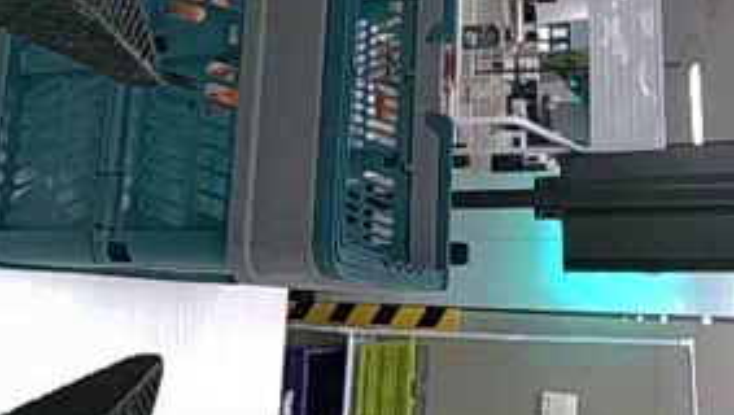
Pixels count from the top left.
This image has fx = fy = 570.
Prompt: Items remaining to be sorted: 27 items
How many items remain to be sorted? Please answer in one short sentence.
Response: There are 27 items remaining to be sorted.

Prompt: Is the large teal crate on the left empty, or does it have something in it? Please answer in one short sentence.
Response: The crate has some orange and white objects in it.

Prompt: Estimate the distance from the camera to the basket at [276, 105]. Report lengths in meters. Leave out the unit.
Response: 0.289

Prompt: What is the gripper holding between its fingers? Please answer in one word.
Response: Nothing

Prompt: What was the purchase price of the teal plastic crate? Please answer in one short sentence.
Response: The price of the crate cannot be determined from the photo.

